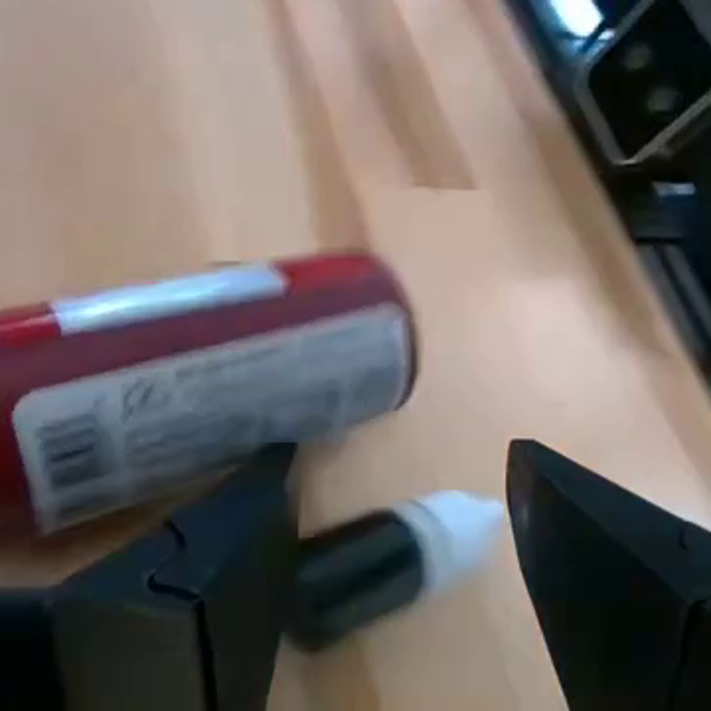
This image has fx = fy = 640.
For the longest reach from an image edge to the larger red bottle at column 127, row 395, should the arm enter from the left or right edge? -> right
Would a robot be mistaken if it reported that the tiny dark dropper at column 386, row 557 appears left of the larger red bottle at column 127, row 395 in the camera image? -> yes
